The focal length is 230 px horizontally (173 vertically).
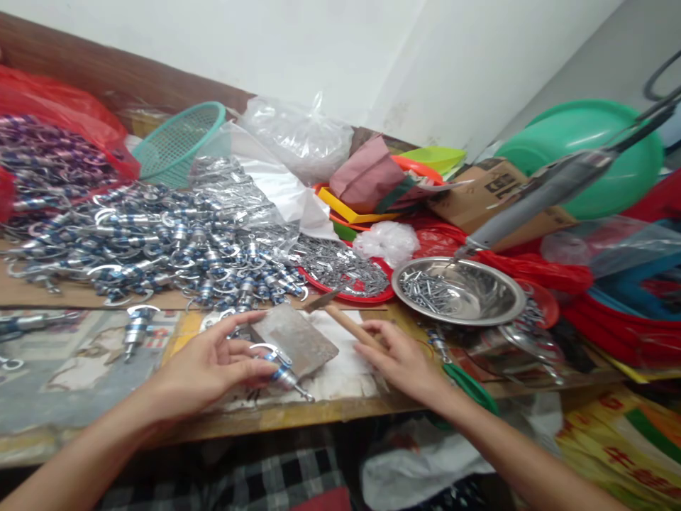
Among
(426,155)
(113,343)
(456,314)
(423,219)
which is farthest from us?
(426,155)

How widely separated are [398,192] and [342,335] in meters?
0.373

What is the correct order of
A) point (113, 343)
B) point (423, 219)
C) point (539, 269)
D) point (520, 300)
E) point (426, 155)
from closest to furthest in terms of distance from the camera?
point (113, 343) → point (520, 300) → point (539, 269) → point (423, 219) → point (426, 155)

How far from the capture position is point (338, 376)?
0.286 meters

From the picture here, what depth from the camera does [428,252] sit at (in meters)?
0.561

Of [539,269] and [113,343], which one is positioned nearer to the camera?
[113,343]

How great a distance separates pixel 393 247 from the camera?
546mm

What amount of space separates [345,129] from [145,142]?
1.709ft

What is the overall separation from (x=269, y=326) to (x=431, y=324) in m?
0.320

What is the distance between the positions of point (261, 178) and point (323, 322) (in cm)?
37.5

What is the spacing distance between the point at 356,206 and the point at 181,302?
16.97 inches

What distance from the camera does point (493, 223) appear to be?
0.314 m

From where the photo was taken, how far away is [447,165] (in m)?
0.676

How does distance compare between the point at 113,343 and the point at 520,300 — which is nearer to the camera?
the point at 113,343

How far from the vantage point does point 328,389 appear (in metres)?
0.268

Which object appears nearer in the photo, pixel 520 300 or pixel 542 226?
pixel 520 300

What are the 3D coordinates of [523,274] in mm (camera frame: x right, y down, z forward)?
(393, 56, 542)

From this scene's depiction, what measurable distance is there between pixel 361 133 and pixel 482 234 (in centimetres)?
60.3

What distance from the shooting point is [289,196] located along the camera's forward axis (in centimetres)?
46.1

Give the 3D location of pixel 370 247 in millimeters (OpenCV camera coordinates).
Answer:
(65, -24, 535)

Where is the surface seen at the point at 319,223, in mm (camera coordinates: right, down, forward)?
(-48, -91, 477)

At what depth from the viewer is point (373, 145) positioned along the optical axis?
0.471 metres

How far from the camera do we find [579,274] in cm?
51.0
